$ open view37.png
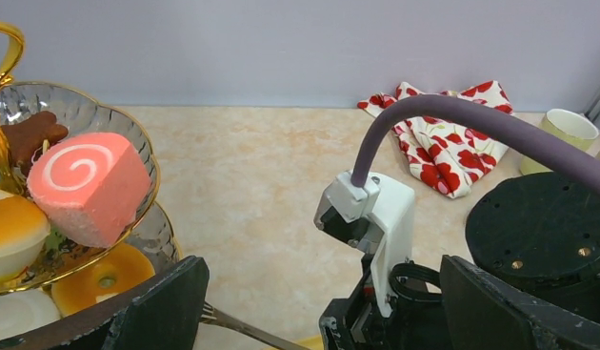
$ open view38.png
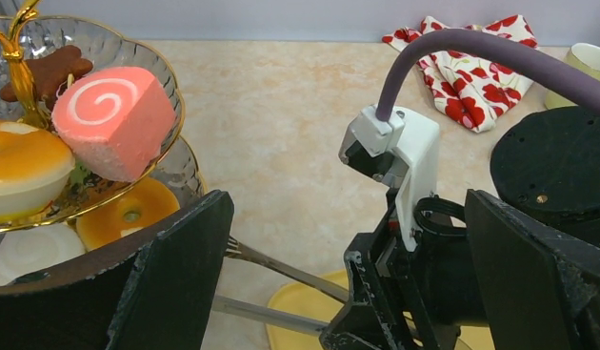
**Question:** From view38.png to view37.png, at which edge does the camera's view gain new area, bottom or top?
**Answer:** top

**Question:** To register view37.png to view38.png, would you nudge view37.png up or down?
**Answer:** up

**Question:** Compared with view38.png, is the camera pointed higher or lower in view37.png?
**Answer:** higher

